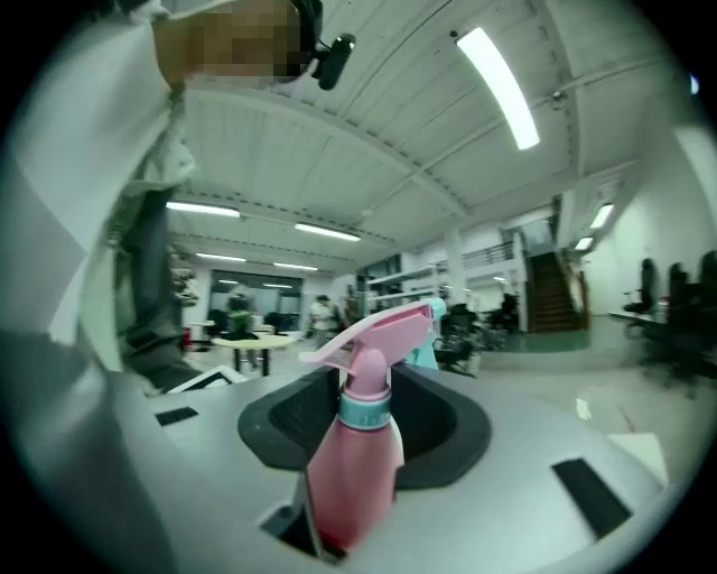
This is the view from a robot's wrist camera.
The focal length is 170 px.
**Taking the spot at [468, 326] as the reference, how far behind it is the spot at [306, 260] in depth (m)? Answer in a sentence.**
The distance from the camera to the spot at [306, 260] exceeds that to the spot at [468, 326] by 2.69 m.

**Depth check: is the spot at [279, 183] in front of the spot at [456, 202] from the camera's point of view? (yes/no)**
Yes

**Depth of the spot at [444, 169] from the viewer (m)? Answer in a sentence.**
From where the picture was taken, the spot at [444, 169] is about 1.95 m away.

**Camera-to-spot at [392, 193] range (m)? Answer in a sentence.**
From the lens, the spot at [392, 193] is about 2.41 m away.

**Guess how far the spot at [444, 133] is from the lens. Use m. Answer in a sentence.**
The spot at [444, 133] lies at roughly 1.40 m from the camera.

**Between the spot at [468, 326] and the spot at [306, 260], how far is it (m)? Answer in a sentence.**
Taking depth into account, the spot at [306, 260] and the spot at [468, 326] are 4.38 m apart.

